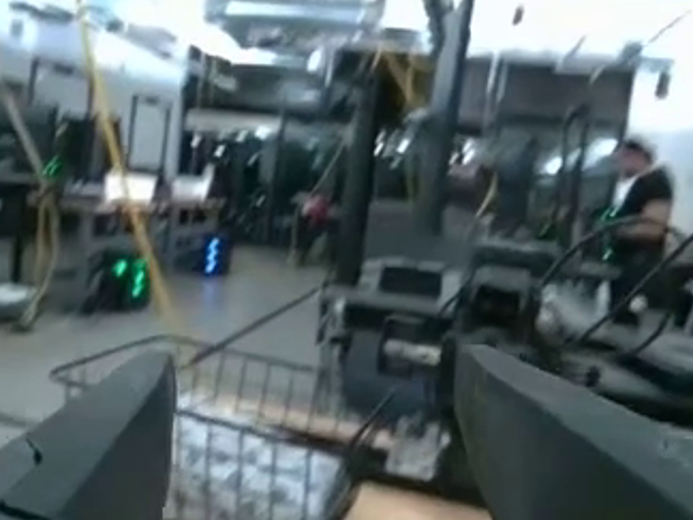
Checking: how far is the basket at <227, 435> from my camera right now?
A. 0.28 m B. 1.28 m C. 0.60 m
C. 0.60 m
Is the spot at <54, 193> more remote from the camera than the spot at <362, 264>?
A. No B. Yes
B. Yes
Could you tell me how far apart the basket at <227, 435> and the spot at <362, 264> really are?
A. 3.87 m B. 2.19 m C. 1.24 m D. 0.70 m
D. 0.70 m
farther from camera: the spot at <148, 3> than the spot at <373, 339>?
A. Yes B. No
A. Yes
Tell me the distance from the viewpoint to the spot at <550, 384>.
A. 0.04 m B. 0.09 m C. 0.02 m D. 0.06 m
B. 0.09 m
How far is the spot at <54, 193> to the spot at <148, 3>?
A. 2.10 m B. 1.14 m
A. 2.10 m
